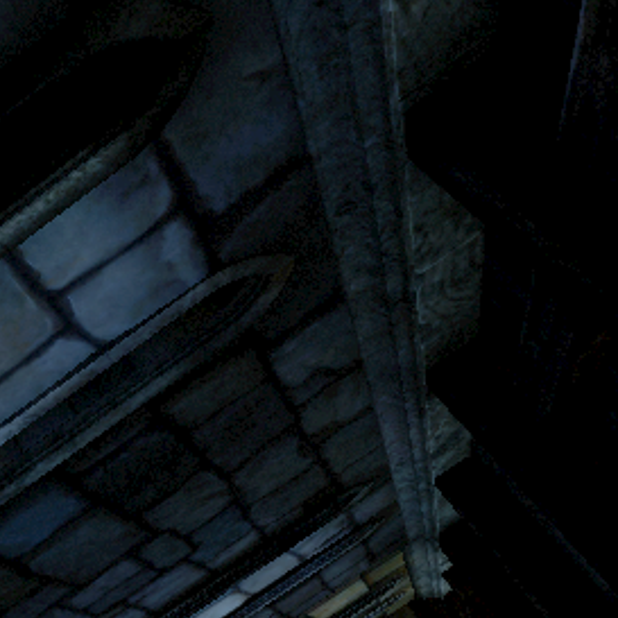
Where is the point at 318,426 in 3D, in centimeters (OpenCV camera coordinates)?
(4, 59, 364)

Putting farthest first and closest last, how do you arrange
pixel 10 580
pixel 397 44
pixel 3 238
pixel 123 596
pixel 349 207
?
1. pixel 123 596
2. pixel 10 580
3. pixel 349 207
4. pixel 397 44
5. pixel 3 238

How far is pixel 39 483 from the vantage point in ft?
8.20

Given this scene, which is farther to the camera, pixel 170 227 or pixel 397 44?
pixel 170 227

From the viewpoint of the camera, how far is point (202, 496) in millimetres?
3440

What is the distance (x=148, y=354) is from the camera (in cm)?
247

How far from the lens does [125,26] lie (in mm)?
1524

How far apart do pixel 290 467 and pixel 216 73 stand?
8.08 ft

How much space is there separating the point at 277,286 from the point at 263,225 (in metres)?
0.31

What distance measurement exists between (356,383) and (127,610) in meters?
1.93

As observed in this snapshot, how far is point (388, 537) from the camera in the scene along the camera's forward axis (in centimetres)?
618

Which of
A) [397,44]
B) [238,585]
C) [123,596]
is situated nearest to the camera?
[397,44]

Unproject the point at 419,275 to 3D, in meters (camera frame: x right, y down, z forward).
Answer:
(0.37, -0.10, 2.78)

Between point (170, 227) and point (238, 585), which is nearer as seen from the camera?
point (170, 227)

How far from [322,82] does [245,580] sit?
3760 millimetres

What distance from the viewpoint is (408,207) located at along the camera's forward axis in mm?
2411

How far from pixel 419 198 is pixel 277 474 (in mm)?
1876

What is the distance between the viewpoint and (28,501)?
2540mm

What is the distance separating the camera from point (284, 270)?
2.48 meters

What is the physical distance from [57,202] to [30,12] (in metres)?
0.44

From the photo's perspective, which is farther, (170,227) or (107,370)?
(107,370)

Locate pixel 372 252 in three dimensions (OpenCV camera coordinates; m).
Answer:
(0.20, -0.18, 2.68)

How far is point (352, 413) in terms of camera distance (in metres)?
3.76
